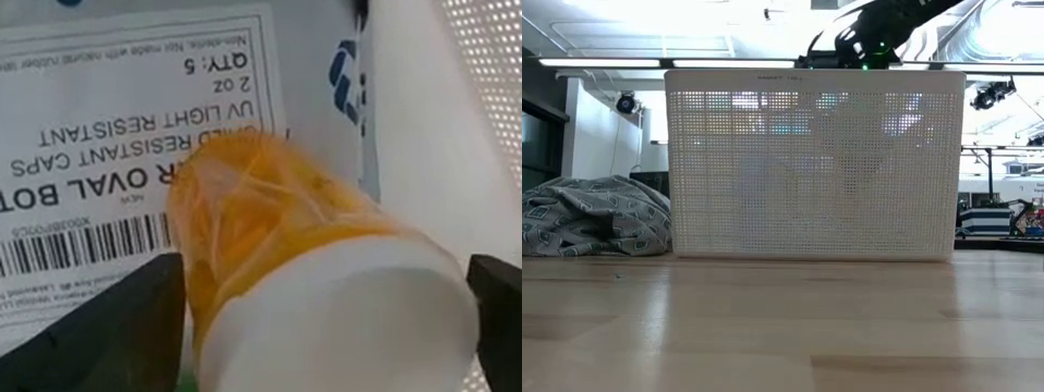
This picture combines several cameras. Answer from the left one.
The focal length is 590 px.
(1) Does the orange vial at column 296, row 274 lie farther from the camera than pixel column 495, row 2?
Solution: no
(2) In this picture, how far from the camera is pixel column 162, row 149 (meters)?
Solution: 0.140 meters
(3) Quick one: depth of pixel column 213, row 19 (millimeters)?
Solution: 135 millimeters
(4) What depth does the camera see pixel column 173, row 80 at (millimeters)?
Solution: 136 millimeters
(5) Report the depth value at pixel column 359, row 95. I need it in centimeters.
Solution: 15.7 centimeters
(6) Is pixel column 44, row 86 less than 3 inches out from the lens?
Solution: no
